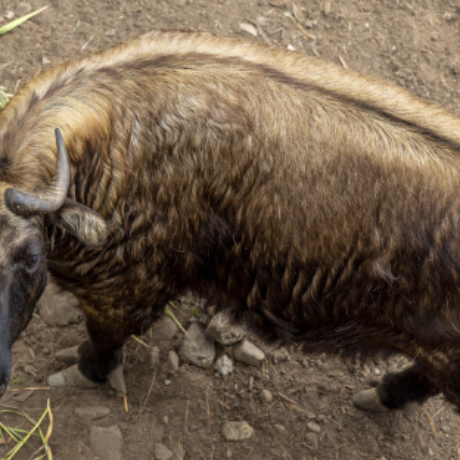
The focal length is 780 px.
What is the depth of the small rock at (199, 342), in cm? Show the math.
Edges: (197, 322), (197, 366)
Physical size ≈ 28.8 cm
Apparent size = 366 − 322 = 44 px
Distance from the camera = focal length × physical size ÷ apparent size = 780 × 28.8 ÷ 44 = 510.5 cm
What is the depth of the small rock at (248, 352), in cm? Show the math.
Edges: (231, 354), (264, 354)
Physical size ≈ 21.5 cm
Apparent size = 264 − 231 = 33 px
Distance from the camera = focal length × physical size ÷ apparent size = 780 × 21.5 ÷ 33 = 508.2 cm
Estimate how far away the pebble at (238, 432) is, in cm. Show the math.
Edges: (221, 431), (254, 430)
Physical size ≈ 20.6 cm
Apparent size = √((254 − 221)² + (431 − 430)²) = 33 px
Distance from the camera = focal length × physical size ÷ apparent size = 780 × 20.6 ÷ 33 = 486.9 cm
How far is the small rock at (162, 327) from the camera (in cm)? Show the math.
Edges: (172, 320), (152, 340)
Physical size ≈ 18.8 cm
Apparent size = √((172 − 152)² + (340 − 320)²) = 28 px
Distance from the camera = focal length × physical size ÷ apparent size = 780 × 18.8 ÷ 28 = 523.7 cm
